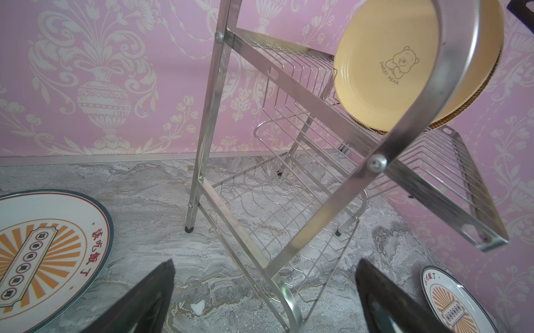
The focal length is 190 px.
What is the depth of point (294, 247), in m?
0.178
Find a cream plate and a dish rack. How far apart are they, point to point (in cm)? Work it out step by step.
Cream plate: at (56, 226), depth ≈ 29.3 cm
Dish rack: at (282, 213), depth ≈ 49.4 cm
Offset in the image plane ≈ 37.5 cm
Depth offset = 49.4 - 29.3 = 20.1 cm
Straight-line distance = √(offset in the image plane² + depth offset²) = √(37.5² + 20.1²) = 42.5 cm
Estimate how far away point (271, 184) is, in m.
0.553
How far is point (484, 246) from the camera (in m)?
0.104
